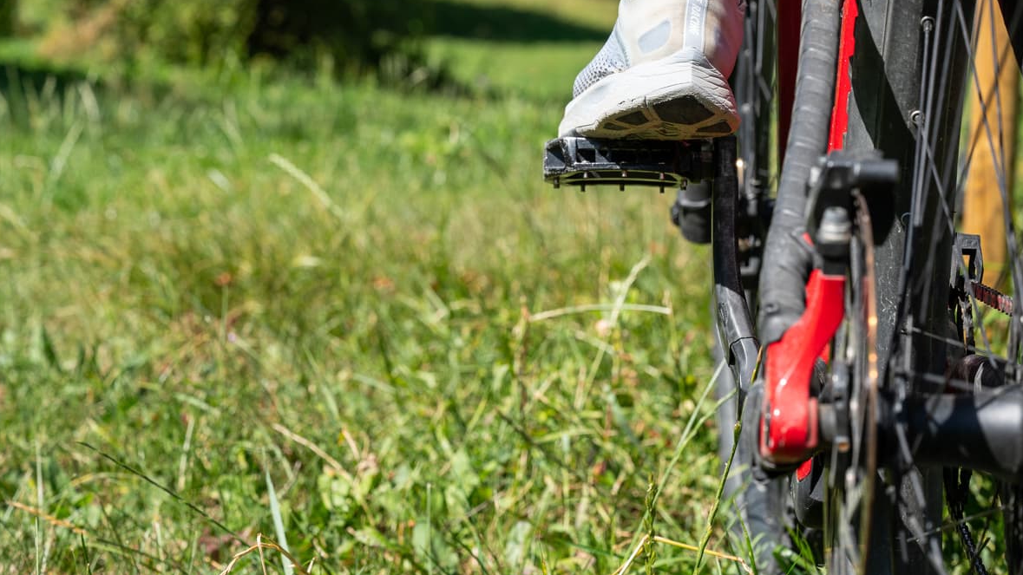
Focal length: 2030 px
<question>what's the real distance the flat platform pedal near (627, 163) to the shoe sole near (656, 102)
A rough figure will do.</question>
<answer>About 0.10 m.</answer>
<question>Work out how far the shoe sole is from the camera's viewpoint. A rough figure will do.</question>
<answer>Roughly 1.12 m from the viewpoint.</answer>
